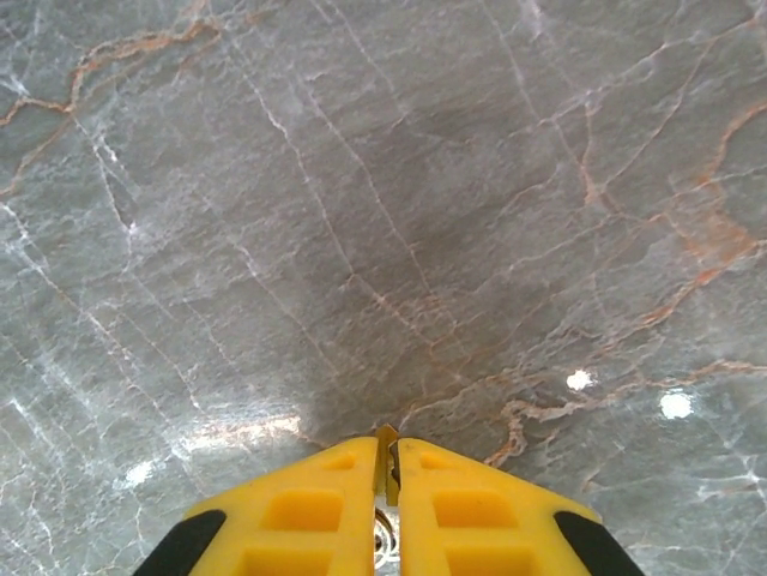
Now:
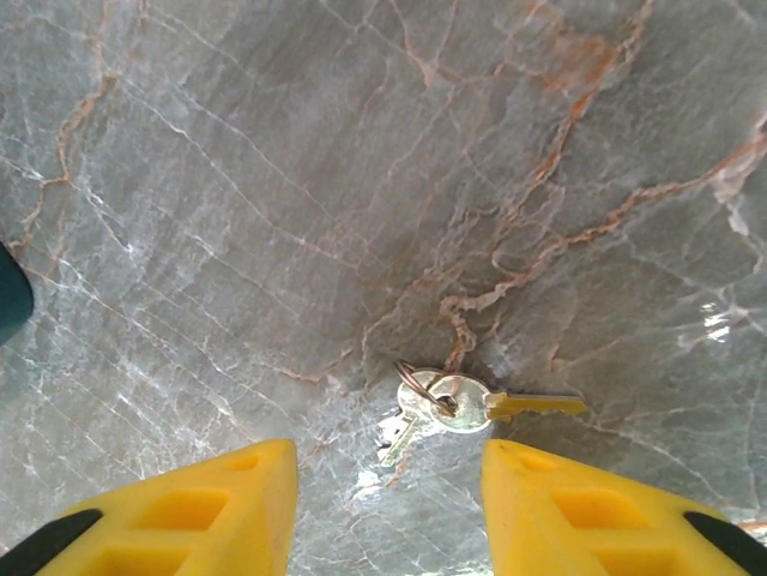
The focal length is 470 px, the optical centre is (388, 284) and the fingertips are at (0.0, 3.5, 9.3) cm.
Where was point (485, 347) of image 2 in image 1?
[531, 455]
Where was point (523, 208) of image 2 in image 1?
[622, 342]
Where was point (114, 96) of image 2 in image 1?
[203, 50]
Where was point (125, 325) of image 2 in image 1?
[72, 317]
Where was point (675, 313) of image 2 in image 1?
[705, 467]
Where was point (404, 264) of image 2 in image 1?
[486, 357]
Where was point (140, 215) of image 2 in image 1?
[170, 197]
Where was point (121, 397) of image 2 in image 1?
[14, 403]
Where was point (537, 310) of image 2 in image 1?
[594, 434]
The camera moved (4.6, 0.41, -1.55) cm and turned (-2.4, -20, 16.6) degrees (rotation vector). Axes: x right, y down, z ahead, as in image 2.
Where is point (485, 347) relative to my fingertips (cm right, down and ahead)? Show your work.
Match in image 1: (531, 455)
Lens distortion: small
Without the rotation = (531, 455) rotated by (2.4, 20, -16.6) degrees = (789, 383)
Parallax in x = 789 - 485 = 304 px
Pixels from centre = 789 - 388 = 401 px
Depth = (focal length · move right - pixels from centre · move ahead) / parallax = (470 · 4.6 - 401 · (-1.55)) / 304 = (2162 - (-621.55)) / 304 = 2783.55 / 304 = 9.2 cm
Right of the camera = (x - centre x) · depth / focal length = (485 - 388) · 9.2 / 470 = 1.9 cm
Down from the camera = (y - centre y) · depth / focal length = (347 - 284) · 9.2 / 470 = 1.2 cm
Offset = (right, down, depth) - fingertips = (1.9, 1.2, 9.2) - (0.0, 3.5, 9.3) = (1.9, -2.3, -0.1) cm
Is that point where the fingertips would close? no
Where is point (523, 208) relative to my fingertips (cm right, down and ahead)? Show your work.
Match in image 1: (622, 342)
Lens distortion: small
Without the rotation = (622, 342) rotated by (2.4, 20, -16.6) degrees = (887, 218)
Parallax in x = 887 - 523 = 364 px
Pixels from centre = 887 - 388 = 499 px
Depth = (focal length · move right - pixels from centre · move ahead) / parallax = (470 · 4.6 - 499 · (-1.55)) / 364 = (2162 - (-773.45)) / 364 = 2935.45 / 364 = 8.1 cm
Right of the camera = (x - centre x) · depth / focal length = (523 - 388) · 8.1 / 470 = 2.3 cm
Down from the camera = (y - centre y) · depth / focal length = (208 - 284) · 8.1 / 470 = -1.3 cm
Offset = (right, down, depth) - fingertips = (2.3, -1.3, 8.1) - (0.0, 3.5, 9.3) = (2.3, -4.8, -1.2) cm
Is that point where the fingertips would close? no
